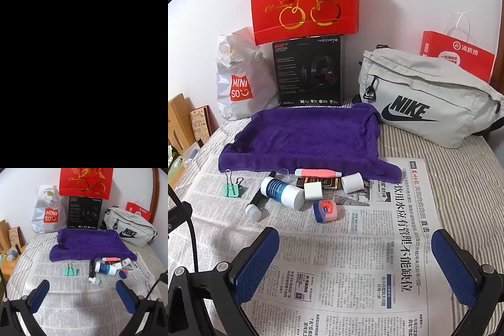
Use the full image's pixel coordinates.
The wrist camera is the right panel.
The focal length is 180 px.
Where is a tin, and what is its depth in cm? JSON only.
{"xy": [325, 210], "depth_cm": 26.2}
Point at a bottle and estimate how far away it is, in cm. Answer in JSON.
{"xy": [282, 193], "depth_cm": 26.6}
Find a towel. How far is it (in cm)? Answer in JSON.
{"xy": [305, 138], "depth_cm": 40.9}
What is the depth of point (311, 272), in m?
0.213
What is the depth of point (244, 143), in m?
0.381
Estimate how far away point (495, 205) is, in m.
0.292
